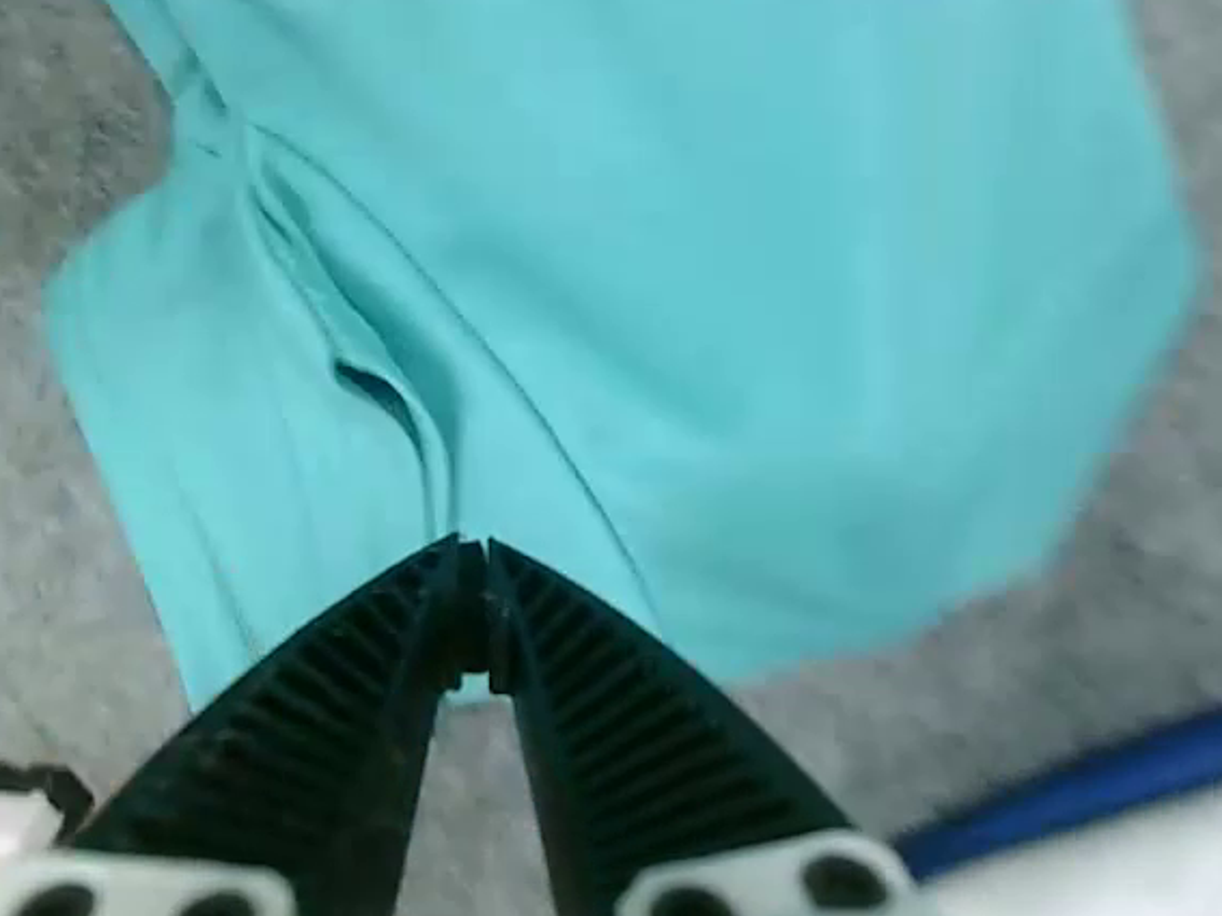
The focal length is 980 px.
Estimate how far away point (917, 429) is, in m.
0.195
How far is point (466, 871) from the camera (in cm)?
25.4
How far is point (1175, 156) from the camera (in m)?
0.171
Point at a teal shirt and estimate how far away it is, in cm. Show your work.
Pixel: (753, 289)
Endpoints: (50, 320), (1177, 320)
Apparent size = 1177 − 50 = 1127 px
Physical size ≈ 21.4 cm
Depth = focal length × physical size / apparent size = 980 × 21.4 / 1127 = 18.6 cm
